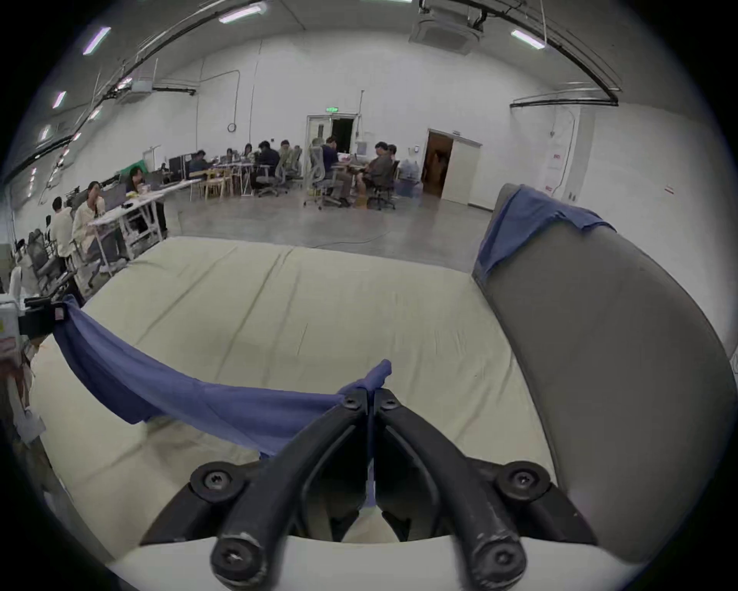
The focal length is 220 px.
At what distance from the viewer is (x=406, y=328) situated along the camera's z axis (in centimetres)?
69.1

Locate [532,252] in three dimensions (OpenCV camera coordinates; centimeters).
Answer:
(53.6, -14.1, 58.1)

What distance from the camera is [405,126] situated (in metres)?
4.99

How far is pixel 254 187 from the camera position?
3.94m

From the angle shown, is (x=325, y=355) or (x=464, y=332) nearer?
(x=325, y=355)

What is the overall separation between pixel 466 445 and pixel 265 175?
193.31 inches

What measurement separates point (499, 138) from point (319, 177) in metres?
5.83

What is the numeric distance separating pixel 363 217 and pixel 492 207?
5234mm

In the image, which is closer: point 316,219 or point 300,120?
point 316,219

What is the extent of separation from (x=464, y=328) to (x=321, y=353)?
1.609 feet

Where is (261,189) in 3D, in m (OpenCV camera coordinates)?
(-2.322, -2.285, 3.985)

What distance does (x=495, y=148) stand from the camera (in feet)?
16.34

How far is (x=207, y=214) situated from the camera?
3.01 meters

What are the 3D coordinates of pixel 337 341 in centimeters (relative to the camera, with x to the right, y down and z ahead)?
(-9.1, 13.0, 61.0)

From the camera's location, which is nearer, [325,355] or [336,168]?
[325,355]

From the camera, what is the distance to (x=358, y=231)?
2.85m

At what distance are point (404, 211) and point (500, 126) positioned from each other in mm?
4827

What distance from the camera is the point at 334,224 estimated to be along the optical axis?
2.96m

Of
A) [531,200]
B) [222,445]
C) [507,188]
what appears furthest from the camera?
[507,188]

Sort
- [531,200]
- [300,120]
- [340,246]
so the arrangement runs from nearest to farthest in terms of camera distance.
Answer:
[531,200]
[340,246]
[300,120]

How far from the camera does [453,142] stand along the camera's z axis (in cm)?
512.1

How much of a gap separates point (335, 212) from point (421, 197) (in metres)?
3.32

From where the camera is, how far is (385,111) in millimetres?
4737
